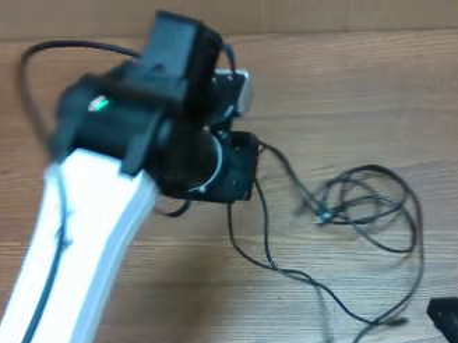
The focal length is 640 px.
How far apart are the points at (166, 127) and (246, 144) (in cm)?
16.5
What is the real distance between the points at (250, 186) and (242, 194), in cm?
1.1
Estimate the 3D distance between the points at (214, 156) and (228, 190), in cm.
4.1
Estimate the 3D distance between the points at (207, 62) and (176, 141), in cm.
9.8
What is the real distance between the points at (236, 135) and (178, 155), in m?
0.142
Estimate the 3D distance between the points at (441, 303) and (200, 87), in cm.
27.0
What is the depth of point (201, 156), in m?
0.553
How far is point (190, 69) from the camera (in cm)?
50.9
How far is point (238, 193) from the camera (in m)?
0.599
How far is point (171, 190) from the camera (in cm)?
62.2
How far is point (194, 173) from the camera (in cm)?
55.7
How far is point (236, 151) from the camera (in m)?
0.603
